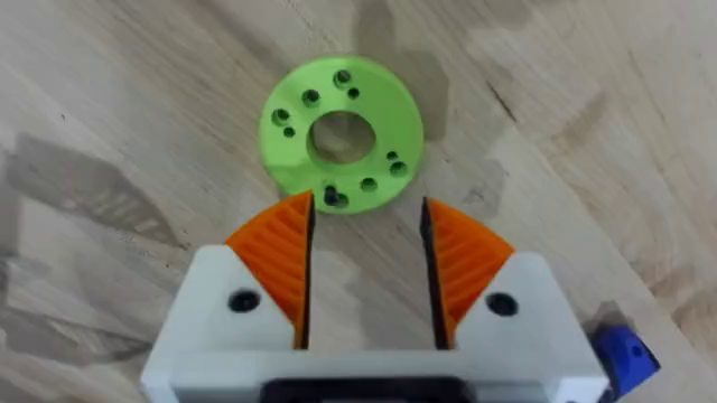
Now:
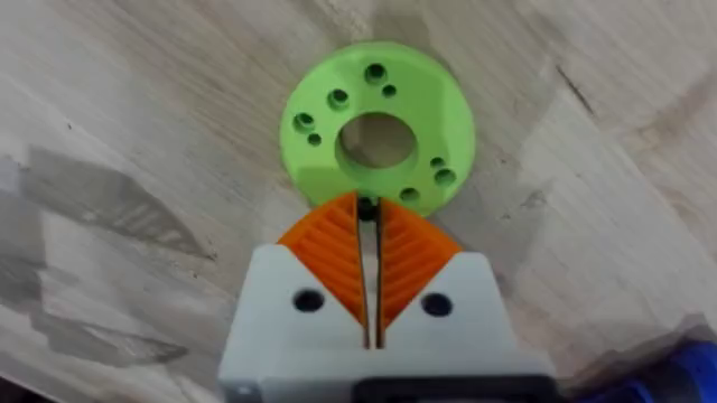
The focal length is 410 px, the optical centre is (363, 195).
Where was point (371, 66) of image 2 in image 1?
[339, 72]
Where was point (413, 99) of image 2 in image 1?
[374, 101]
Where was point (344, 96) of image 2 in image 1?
[316, 96]
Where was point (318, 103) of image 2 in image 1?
[294, 101]
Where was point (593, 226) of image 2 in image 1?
[522, 220]
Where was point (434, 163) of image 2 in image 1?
[389, 157]
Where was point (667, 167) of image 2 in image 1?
[576, 169]
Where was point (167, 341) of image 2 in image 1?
[132, 336]
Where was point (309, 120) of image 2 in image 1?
[285, 115]
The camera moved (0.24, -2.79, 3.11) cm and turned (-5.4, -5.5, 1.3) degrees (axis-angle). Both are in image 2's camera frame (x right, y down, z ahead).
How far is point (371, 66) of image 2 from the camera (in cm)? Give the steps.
In image 1: (339, 72)
Lens distortion: small
With the camera's turn undone = (339, 72) rotated by (5.4, 5.5, -1.3) degrees = (375, 29)
Parallax in y = 29 - 66 = -37 px
Pixels from centre = 29 - 195 = -166 px
Depth = (focal length · move down - pixels from centre · move ahead) / parallax = (410 · (-2.79) - (-166) · 3.11) / (-37) = (-1143.9 - (-516.26)) / (-37) = -627.64 / (-37) = 17.0 cm
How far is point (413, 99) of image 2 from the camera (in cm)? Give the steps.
In image 1: (374, 101)
Lens distortion: small
With the camera's turn undone = (374, 101) rotated by (5.4, 5.5, -1.3) degrees = (412, 58)
Parallax in y = 58 - 99 = -41 px
Pixels from centre = 58 - 195 = -137 px
Depth = (focal length · move down - pixels from centre · move ahead) / parallax = (410 · (-2.79) - (-137) · 3.11) / (-41) = (-1143.9 - (-426.07)) / (-41) = -717.83 / (-41) = 17.5 cm
